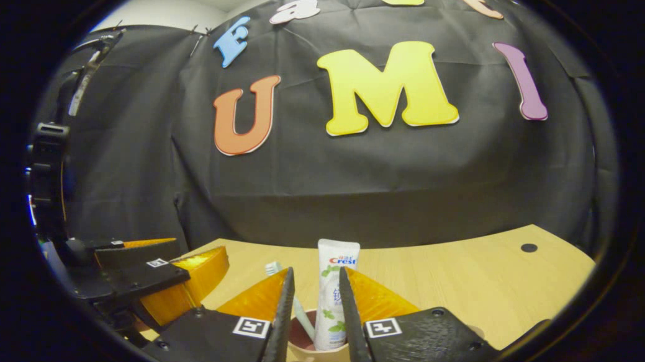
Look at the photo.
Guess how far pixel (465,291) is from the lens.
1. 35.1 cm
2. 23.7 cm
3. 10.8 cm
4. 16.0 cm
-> 2.
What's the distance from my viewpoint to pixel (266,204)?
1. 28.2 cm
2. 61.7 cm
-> 2.
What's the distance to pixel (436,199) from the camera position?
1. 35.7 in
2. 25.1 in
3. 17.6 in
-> 3.
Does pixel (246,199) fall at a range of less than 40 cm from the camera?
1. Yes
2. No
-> 2.
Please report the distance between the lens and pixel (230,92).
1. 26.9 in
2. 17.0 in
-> 1.
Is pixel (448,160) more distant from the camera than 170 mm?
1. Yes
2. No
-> 1.
